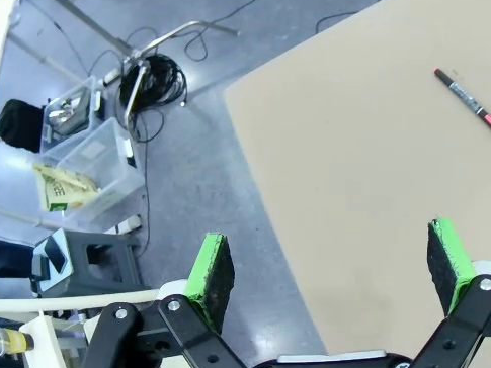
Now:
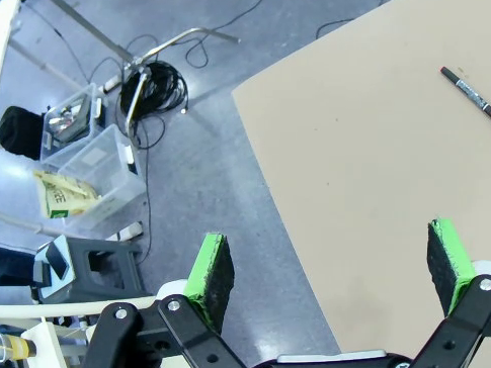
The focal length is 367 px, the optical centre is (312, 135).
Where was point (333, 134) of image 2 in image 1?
[324, 136]
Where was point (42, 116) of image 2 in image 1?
[41, 109]
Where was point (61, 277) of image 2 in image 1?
[59, 271]
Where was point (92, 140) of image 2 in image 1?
[92, 133]
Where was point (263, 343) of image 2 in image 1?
[260, 337]
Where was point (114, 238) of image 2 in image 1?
[113, 231]
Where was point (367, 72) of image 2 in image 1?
[360, 72]
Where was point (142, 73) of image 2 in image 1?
[141, 66]
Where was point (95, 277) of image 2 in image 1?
[94, 270]
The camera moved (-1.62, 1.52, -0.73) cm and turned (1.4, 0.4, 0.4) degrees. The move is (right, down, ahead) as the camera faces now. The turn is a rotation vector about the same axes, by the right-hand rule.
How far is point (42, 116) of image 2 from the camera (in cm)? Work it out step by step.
Same point in image 1: (41, 109)
Lens distortion: too large to triangulate
Depth: about 193.8 cm
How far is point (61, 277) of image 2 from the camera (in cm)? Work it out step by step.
Same point in image 1: (59, 271)
Lens distortion: too large to triangulate
Depth: about 107.0 cm
